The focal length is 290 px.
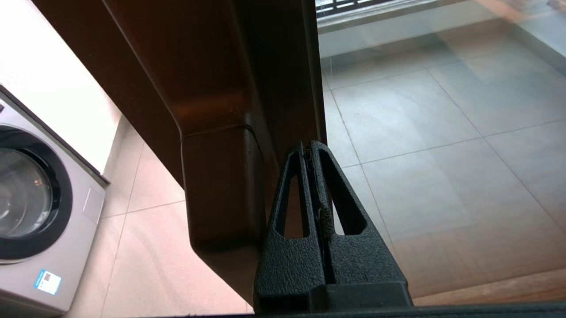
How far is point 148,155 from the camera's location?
1655 mm

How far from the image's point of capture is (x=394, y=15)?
178.3 centimetres
